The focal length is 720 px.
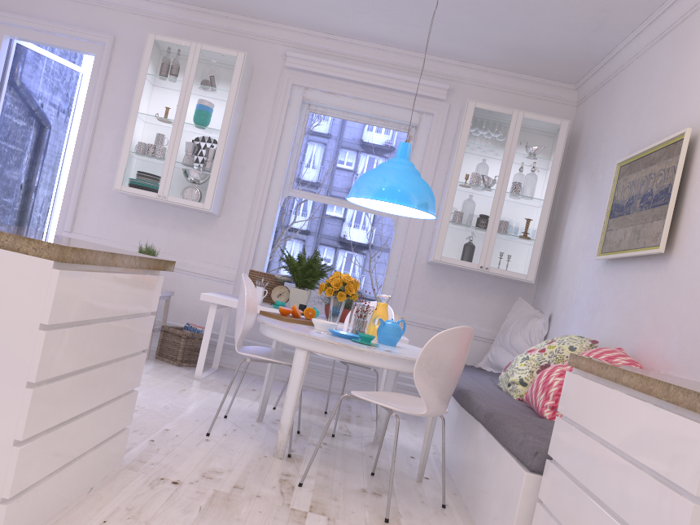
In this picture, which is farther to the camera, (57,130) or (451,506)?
(57,130)

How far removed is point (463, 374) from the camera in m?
4.93

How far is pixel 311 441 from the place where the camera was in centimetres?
403

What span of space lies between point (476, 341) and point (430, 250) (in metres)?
0.87

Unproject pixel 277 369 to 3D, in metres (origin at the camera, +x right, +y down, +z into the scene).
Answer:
(-0.61, 0.91, 6.09)

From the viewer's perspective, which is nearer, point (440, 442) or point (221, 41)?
point (440, 442)

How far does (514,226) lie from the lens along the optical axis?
5.73m

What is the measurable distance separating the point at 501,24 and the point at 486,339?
2.50 meters

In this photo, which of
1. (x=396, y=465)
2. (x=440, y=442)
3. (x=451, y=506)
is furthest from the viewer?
(x=440, y=442)

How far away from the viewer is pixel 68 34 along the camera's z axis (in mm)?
6190

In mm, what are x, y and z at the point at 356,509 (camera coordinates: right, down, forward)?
(29, 1028, 2979)

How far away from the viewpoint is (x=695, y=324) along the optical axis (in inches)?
127

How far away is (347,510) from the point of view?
2941mm

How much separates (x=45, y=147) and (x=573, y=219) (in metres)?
4.94

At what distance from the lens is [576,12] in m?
4.73

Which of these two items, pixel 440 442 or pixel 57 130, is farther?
pixel 57 130

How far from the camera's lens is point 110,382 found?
2.48 m

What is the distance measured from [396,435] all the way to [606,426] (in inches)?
42.1

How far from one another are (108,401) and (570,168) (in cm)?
444

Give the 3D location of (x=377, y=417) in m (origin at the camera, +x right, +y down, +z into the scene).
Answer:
(0.17, 0.99, 4.61)

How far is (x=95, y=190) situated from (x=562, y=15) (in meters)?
3.95

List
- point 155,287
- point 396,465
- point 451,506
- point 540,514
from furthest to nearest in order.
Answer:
1. point 396,465
2. point 451,506
3. point 155,287
4. point 540,514

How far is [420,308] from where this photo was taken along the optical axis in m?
6.11
